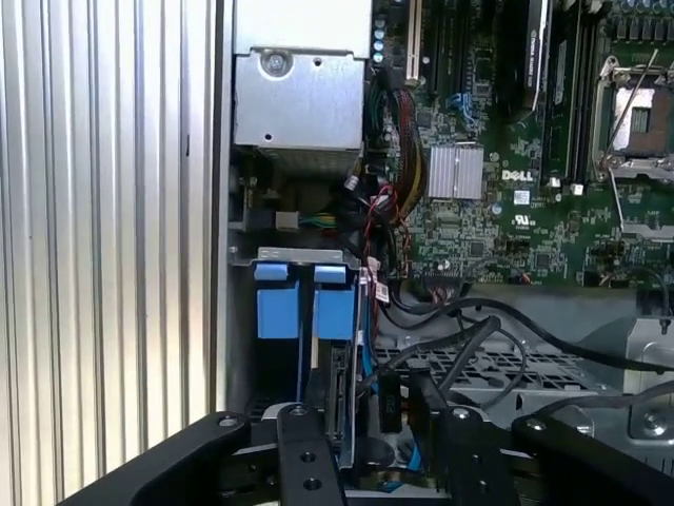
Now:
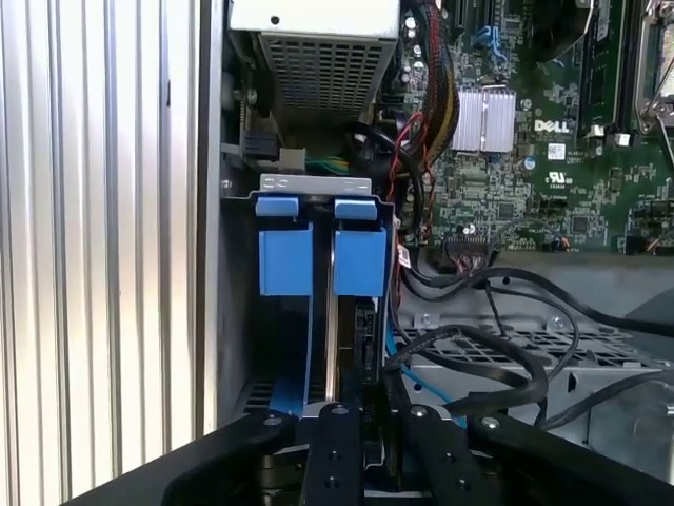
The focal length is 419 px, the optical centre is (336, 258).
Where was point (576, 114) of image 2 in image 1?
[539, 165]
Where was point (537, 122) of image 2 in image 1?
[504, 172]
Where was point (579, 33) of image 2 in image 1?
[529, 108]
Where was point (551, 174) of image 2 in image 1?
[516, 217]
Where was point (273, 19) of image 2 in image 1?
[267, 136]
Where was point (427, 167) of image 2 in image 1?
[400, 221]
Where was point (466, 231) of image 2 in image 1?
[440, 267]
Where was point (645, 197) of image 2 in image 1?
[601, 237]
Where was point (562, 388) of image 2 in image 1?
[511, 407]
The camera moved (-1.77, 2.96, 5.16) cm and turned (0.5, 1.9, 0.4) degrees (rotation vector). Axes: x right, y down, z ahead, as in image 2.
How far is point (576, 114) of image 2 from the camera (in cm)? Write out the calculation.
Match in image 1: (539, 165)
Lens distortion: small
With the camera's turn undone = (539, 165) rotated by (-0.5, -1.9, -0.4) degrees = (521, 169)
Disparity in x = 521 - 576 = -55 px
Pixels from centre = 521 - 336 = 185 px
Depth = (focal length * move right - pixels from centre * move ahead) / disparity = (419 * (-1.77) - 185 * 5.16) / (-55) = (-741.63 - 954.6) / (-55) = -1696.23 / (-55) = 30.8 cm
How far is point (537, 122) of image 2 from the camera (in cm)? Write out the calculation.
Match in image 1: (504, 172)
Lens distortion: small
With the camera's turn undone = (504, 172) rotated by (-0.5, -1.9, -0.4) degrees = (487, 176)
Disparity in y = 176 - 122 = 54 px
Pixels from centre = 176 - 258 = -82 px
Depth = (focal length * move down - pixels from centre * move ahead) / disparity = (419 * 2.96 - (-82) * 5.16) / 54 = (1240.24 - (-423.12)) / 54 = 1663.36 / 54 = 30.8 cm
